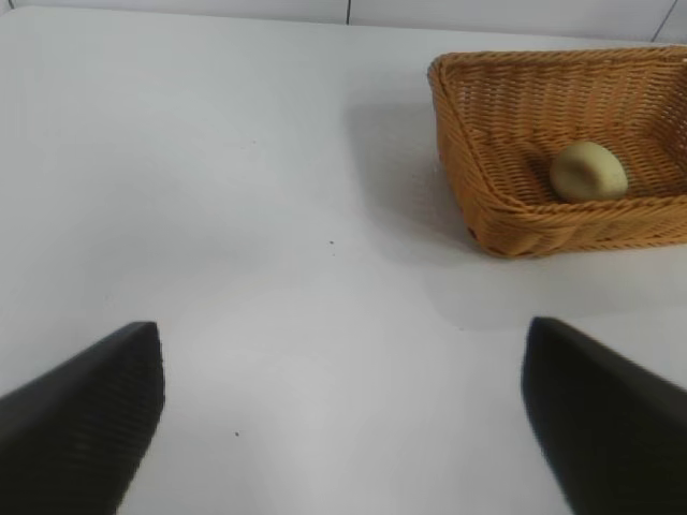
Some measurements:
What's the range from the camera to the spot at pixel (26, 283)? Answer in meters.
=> Looking through the camera, the spot at pixel (26, 283) is about 0.399 m away.
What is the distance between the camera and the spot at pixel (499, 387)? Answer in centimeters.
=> The spot at pixel (499, 387) is at a depth of 37.4 cm.
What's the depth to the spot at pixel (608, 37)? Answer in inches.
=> Along the camera's viewing axis, the spot at pixel (608, 37) is 28.0 in out.
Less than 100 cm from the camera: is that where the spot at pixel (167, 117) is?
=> Yes.
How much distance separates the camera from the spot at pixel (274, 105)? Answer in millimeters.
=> From where the picture was taken, the spot at pixel (274, 105) is about 555 mm away.
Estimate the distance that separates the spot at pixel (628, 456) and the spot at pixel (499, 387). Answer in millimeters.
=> The estimated distance from the spot at pixel (499, 387) to the spot at pixel (628, 456) is 302 mm.
